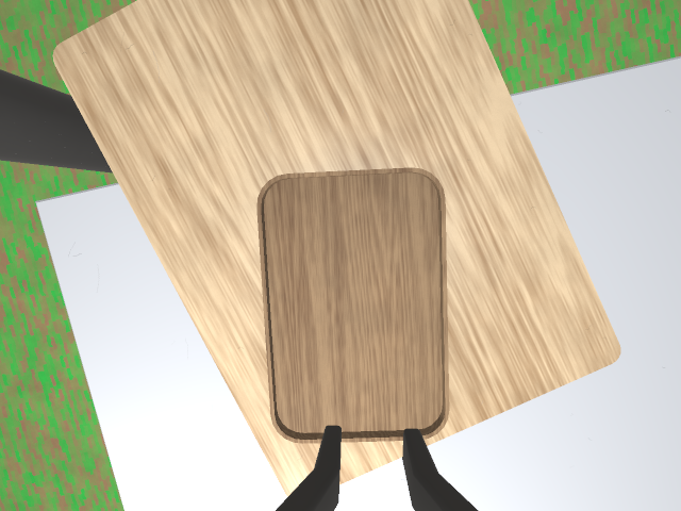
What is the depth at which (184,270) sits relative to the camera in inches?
17.52

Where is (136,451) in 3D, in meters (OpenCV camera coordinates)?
(-0.207, 0.200, 0.469)

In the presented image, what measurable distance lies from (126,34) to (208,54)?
0.252ft

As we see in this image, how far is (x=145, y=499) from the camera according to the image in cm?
47.5

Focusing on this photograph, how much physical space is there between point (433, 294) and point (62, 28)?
43.24 inches

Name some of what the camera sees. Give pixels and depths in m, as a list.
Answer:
- tray (355,303): 0.441 m

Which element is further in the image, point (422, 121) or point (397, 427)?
point (397, 427)

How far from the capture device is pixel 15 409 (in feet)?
3.823

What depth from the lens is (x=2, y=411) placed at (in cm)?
116.7

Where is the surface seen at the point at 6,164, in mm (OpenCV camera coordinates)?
(-790, -215, 1092)

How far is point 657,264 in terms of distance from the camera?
1.419ft

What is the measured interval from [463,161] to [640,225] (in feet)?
0.575

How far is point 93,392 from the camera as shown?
463 mm

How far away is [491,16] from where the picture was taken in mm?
1024

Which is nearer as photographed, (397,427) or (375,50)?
(375,50)

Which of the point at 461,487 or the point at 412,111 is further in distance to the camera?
the point at 461,487

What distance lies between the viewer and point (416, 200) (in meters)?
0.428

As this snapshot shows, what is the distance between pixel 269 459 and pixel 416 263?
0.808 ft
